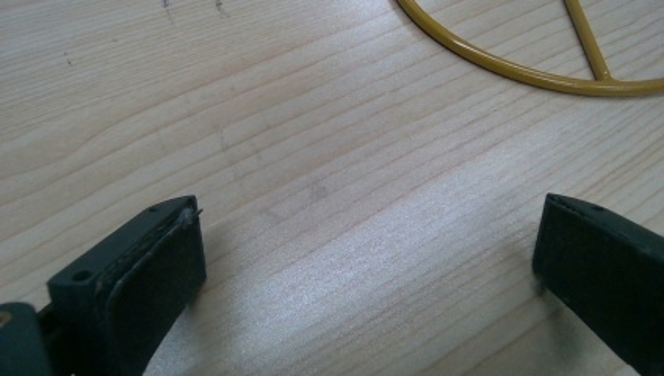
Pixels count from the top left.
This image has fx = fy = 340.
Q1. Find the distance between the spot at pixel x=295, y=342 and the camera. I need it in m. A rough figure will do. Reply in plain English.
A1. In camera coordinates, the spot at pixel x=295, y=342 has a depth of 0.12 m.

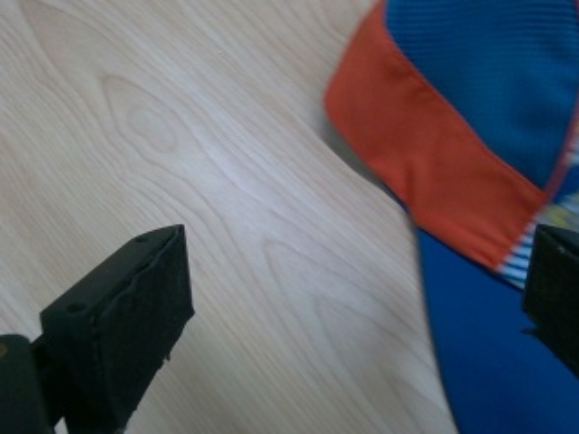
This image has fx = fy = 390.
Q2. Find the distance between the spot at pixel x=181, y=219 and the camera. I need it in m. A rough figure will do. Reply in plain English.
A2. In camera coordinates, the spot at pixel x=181, y=219 has a depth of 0.15 m.

